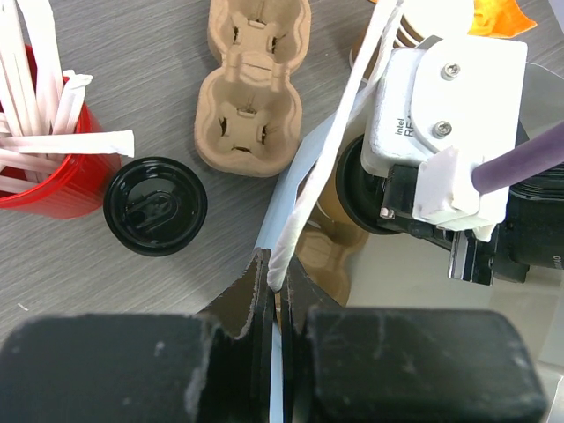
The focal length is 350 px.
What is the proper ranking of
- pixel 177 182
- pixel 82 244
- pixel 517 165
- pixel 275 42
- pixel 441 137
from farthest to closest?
pixel 275 42
pixel 82 244
pixel 177 182
pixel 441 137
pixel 517 165

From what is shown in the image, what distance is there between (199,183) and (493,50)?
10.41 inches

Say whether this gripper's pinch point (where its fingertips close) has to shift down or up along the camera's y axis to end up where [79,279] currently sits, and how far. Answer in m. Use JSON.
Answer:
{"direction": "down", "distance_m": 0.049}

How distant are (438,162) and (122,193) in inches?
11.22

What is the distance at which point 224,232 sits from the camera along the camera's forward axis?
39.2 centimetres

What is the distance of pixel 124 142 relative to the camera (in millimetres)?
172

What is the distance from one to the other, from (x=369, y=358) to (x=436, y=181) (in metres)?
0.07

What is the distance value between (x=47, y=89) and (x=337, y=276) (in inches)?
11.97

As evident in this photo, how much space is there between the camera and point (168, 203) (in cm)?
33.1

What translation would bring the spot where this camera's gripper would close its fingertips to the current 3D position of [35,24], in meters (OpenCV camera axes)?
(-0.127, -0.118, 0.031)

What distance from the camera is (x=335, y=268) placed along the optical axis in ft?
1.25

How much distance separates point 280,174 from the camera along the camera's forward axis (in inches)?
15.80

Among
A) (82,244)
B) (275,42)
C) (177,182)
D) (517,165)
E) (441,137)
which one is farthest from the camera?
(275,42)

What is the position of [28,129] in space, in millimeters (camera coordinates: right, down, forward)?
(-188, -62, 253)

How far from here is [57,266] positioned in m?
0.34

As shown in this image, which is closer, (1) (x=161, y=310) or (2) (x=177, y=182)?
(2) (x=177, y=182)

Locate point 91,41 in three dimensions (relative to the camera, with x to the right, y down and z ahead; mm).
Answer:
(-206, -184, 367)

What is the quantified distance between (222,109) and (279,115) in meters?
0.06

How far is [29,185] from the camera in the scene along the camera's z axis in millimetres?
270

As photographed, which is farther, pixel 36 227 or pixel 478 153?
pixel 36 227

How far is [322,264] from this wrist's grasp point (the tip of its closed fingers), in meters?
0.24

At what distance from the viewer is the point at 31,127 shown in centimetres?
25.1

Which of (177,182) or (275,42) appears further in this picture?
(275,42)

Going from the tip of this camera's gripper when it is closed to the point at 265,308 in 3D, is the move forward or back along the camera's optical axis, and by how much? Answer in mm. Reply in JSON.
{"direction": "back", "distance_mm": 60}

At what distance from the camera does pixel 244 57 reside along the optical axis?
1.135 feet

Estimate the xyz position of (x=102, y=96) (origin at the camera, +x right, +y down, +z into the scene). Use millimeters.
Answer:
(-192, -125, 366)

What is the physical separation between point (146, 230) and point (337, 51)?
1.074 feet
